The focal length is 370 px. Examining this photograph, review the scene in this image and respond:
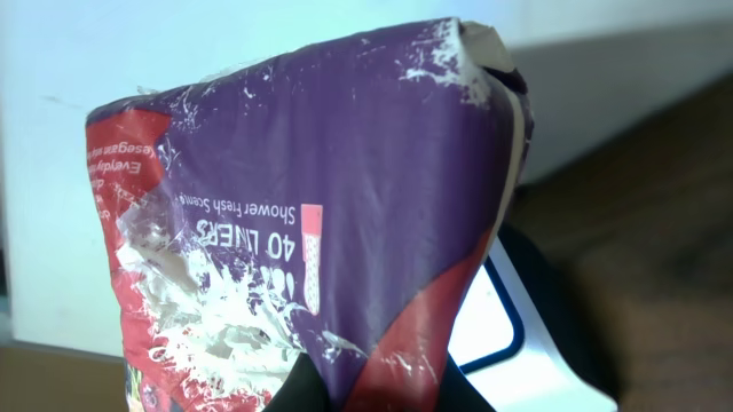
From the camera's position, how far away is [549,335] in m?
0.177

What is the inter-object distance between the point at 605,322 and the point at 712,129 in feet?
0.410

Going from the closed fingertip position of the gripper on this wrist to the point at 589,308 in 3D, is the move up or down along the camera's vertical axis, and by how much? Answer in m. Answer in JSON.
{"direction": "down", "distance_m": 0.029}

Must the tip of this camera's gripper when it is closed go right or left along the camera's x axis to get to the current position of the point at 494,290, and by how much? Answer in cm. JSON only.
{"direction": "right", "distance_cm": 7.1}

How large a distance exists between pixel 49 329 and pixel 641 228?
793mm

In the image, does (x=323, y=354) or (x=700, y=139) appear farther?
(x=700, y=139)

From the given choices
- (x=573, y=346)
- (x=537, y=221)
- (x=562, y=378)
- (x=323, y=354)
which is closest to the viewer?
(x=323, y=354)

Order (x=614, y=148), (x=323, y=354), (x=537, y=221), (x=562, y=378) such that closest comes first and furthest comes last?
(x=323, y=354)
(x=562, y=378)
(x=614, y=148)
(x=537, y=221)

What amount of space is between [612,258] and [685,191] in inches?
2.09

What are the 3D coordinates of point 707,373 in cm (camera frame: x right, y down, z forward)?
(16.1, 7.9, 17.3)

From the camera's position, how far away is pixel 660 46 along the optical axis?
202 mm

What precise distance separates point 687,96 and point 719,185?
0.064 meters

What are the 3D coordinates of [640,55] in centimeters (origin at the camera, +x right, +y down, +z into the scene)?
(15.6, -8.4, 20.7)

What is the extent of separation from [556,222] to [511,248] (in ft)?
0.248

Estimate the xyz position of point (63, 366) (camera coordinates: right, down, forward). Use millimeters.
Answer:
(-518, 281, 637)

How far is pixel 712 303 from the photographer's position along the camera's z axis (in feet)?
0.593

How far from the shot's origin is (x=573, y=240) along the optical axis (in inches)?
9.91

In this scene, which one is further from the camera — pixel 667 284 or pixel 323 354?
pixel 667 284

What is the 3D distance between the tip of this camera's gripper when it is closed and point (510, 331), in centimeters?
12.4

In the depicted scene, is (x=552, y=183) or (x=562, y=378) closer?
(x=562, y=378)

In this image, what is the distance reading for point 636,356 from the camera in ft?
0.648

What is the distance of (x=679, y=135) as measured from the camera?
22.2cm

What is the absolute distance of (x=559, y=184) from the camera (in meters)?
0.277

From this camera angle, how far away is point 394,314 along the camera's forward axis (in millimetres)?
65

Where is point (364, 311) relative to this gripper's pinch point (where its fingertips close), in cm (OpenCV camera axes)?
(0.1, -1.5, -2.7)

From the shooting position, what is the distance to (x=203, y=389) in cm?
11.0

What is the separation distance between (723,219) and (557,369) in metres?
0.119
